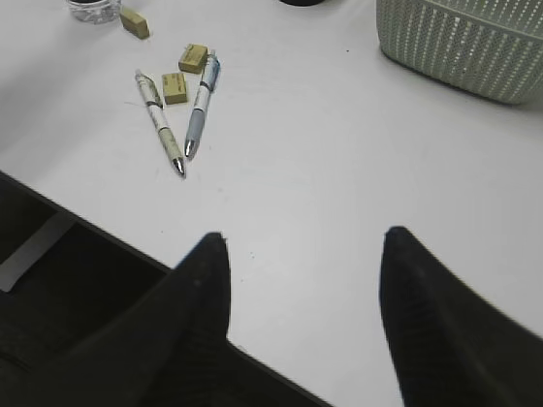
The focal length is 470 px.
| remaining end effector advance to the grey pen near <211, 68> | 15 inches |
| sideways alignment to the grey pen near <211, 68> | 4 inches to the left |
| the tan eraser near <192, 61> offset left or right of the fingertips | 4 inches to the left |
